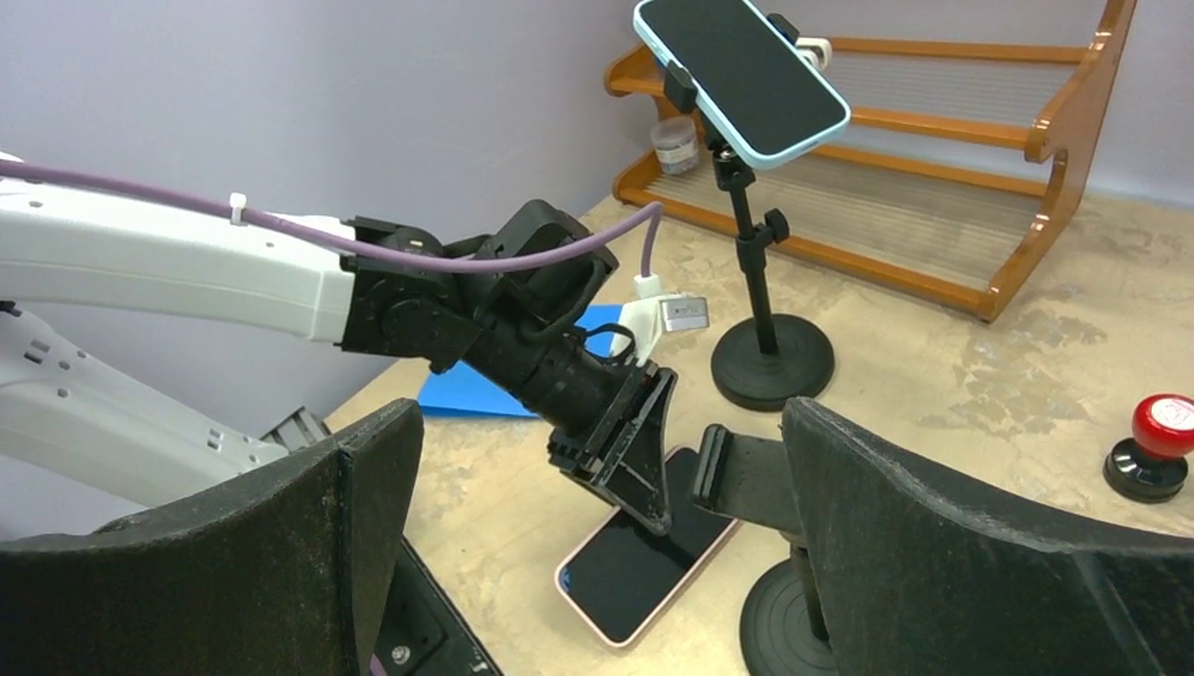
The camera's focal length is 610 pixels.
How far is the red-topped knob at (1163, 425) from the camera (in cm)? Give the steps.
Actual span ≈ 3.9 cm
Endpoints: (1163, 395), (1163, 458)
Span in the image = 458 − 395 = 63 px
Distance = focal length × actual span / span in the image = 610 × 3.9 / 63 = 37.8 cm
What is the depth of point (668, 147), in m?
0.809
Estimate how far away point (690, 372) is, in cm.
60.3
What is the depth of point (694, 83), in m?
0.373
